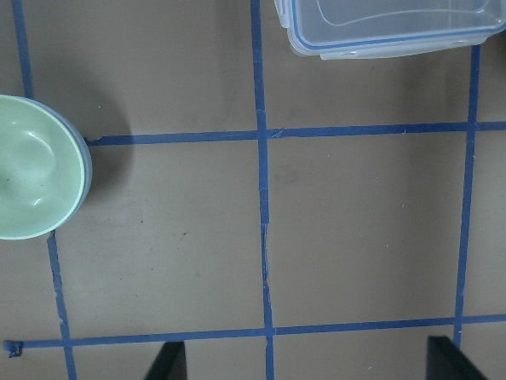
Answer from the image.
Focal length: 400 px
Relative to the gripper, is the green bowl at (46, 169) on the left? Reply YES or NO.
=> YES
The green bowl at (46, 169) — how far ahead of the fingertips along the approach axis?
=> Roughly 0.275 metres.
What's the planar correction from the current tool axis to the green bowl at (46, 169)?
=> Left by 0.259 metres, then up by 0.065 metres.
